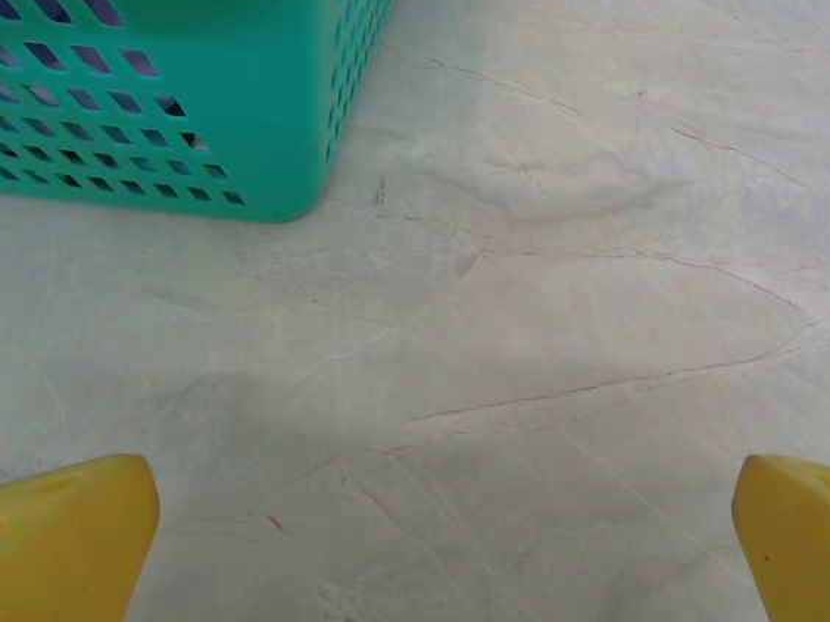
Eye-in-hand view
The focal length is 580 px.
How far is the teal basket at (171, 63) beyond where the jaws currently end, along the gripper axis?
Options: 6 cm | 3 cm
6 cm
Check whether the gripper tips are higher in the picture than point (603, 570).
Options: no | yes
yes
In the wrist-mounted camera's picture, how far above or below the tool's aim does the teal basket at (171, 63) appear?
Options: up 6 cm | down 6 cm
up 6 cm
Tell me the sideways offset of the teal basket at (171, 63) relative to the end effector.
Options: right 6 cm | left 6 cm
left 6 cm
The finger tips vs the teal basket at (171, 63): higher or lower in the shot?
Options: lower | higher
lower
